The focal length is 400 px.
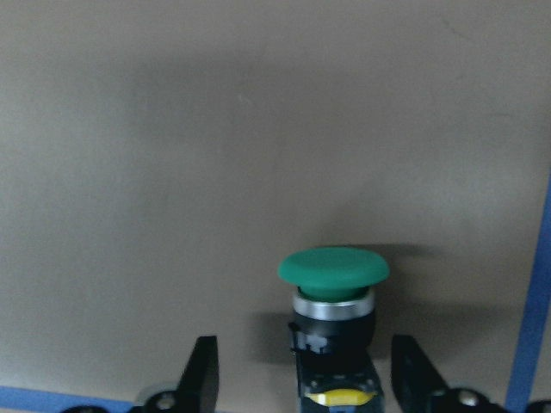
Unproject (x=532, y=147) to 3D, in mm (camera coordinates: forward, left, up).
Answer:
(160, -102, 24)

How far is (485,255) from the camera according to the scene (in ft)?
0.541

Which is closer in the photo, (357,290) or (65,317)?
(357,290)

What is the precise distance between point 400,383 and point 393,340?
1.7 cm

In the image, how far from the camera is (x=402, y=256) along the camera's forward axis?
0.544 feet

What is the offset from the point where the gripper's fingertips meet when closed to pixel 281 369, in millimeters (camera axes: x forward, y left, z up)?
(13, 11, -13)

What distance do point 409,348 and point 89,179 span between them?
14.2cm

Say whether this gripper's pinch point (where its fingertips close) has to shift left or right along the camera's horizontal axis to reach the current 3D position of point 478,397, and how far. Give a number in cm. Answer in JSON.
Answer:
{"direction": "right", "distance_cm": 4.4}

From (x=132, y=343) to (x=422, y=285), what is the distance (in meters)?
0.127

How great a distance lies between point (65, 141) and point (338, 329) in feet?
0.433

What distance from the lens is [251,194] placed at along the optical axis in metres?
0.165

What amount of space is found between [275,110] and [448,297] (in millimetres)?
106

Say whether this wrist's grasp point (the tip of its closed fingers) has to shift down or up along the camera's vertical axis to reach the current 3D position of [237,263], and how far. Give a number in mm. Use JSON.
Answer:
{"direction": "up", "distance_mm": 34}

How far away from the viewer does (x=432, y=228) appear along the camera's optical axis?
16.4 centimetres

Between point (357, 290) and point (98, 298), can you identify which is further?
point (98, 298)

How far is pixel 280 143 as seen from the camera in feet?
0.530

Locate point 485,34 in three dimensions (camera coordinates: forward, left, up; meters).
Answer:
(0.155, -0.081, 0.067)

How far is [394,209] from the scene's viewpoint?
16.3 cm

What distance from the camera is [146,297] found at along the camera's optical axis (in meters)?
0.171

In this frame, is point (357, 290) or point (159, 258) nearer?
point (357, 290)

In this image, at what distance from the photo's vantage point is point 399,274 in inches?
6.57

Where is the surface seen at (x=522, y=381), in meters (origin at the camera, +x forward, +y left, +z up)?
(0.171, -0.105, -0.076)

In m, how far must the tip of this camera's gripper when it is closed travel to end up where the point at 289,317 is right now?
0.016

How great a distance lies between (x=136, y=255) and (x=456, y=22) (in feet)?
0.526

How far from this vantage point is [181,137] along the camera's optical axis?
163 mm
